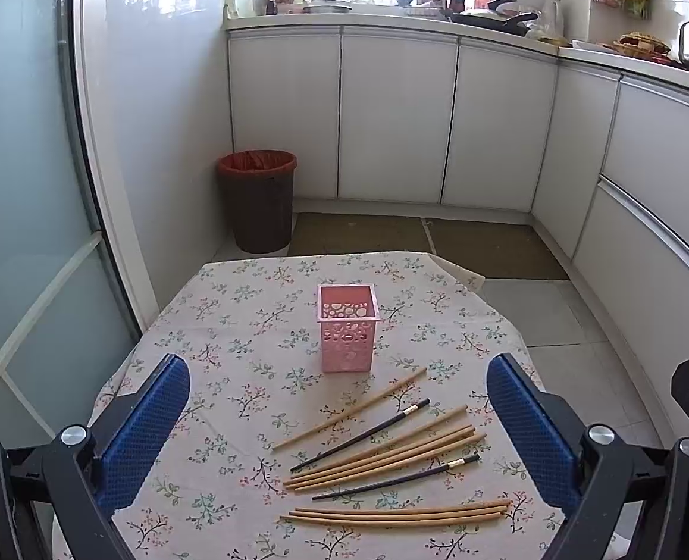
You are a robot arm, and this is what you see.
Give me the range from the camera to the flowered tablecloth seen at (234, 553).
roughly 289 millimeters
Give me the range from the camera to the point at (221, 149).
roughly 1158 millimeters
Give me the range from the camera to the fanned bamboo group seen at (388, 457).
roughly 392 millimeters
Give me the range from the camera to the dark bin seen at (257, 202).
roughly 1110 millimeters
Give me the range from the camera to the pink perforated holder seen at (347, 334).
roughly 462 millimeters
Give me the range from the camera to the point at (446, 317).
roughly 607 millimeters
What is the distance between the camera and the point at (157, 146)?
roughly 749 millimeters
